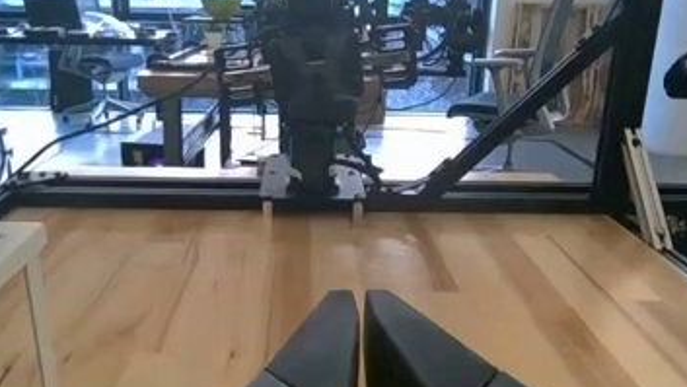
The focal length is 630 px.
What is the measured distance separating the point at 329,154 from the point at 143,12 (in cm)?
351.8

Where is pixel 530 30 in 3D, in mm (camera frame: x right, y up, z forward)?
(1170, 1028, 4057)

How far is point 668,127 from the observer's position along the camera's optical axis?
3.851 m

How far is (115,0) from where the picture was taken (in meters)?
3.858

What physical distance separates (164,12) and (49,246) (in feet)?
11.586

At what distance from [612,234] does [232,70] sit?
0.453m

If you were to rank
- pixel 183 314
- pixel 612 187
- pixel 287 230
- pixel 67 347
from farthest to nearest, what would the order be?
pixel 612 187
pixel 287 230
pixel 183 314
pixel 67 347

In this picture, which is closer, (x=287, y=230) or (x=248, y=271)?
(x=248, y=271)

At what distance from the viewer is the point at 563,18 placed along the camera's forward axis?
10.011 feet

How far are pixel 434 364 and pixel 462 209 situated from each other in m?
0.714

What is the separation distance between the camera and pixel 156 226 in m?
0.697

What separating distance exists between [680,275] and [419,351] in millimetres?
624

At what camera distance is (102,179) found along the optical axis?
0.803 meters

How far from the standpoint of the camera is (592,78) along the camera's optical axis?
0.795m

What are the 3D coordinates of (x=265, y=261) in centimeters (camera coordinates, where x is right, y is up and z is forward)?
(-7.7, -6.7, 61.2)

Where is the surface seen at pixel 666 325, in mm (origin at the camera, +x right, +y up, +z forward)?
(260, -107, 517)

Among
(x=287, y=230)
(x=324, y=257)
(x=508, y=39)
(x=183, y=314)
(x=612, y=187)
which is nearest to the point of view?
(x=183, y=314)

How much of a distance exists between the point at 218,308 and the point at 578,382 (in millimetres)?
280

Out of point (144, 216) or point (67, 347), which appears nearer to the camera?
point (67, 347)

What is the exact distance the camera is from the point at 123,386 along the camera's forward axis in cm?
40.9

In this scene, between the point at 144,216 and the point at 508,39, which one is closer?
the point at 144,216

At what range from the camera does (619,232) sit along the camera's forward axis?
726mm

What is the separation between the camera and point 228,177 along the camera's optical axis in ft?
2.698
